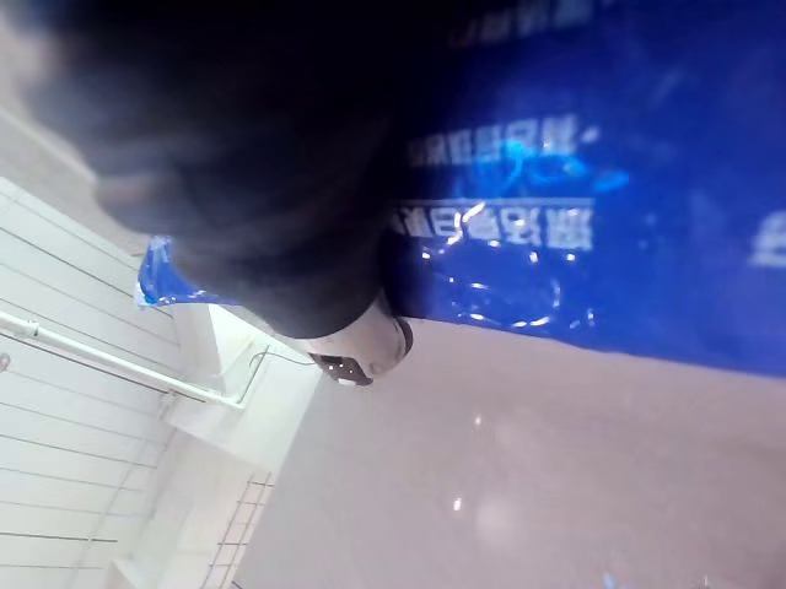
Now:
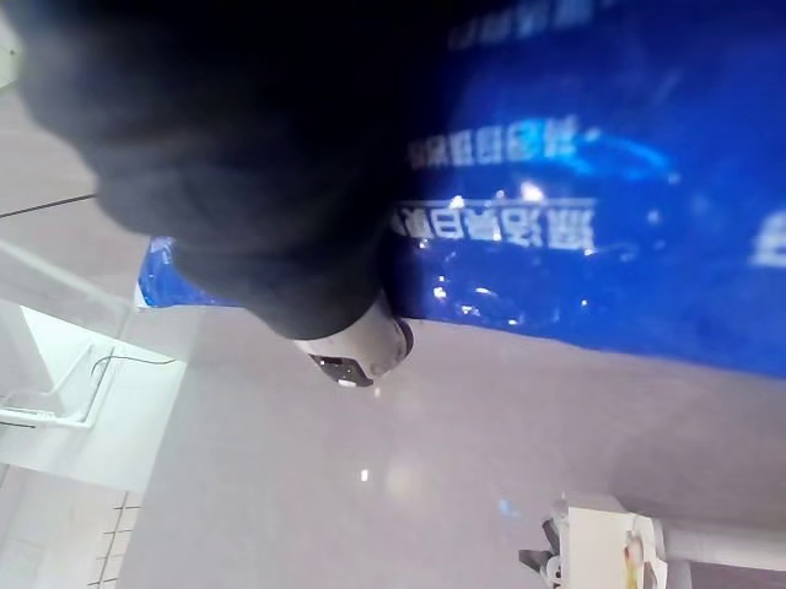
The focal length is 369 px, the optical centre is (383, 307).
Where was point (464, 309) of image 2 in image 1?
moved
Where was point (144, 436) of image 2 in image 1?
[283, 425]
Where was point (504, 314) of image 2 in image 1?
on the gripper
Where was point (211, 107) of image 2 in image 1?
on the gripper
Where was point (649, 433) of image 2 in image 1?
out of view
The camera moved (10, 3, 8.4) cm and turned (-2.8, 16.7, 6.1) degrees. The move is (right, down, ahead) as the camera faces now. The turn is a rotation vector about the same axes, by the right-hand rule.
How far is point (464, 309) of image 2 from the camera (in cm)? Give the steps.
In image 1: it moved, so can't triangulate
Depth ≈ 9.5 cm
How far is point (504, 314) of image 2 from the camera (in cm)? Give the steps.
In image 1: it moves with the camera, so can't triangulate
Depth ≈ 9.6 cm
